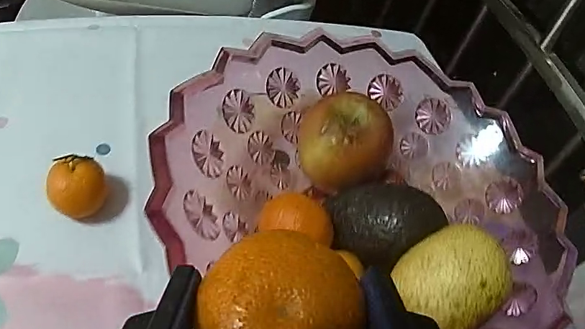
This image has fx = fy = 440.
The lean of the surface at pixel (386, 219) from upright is 64°.
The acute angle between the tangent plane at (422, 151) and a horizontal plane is 35°.
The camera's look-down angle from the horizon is 49°.
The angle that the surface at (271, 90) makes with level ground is 44°.
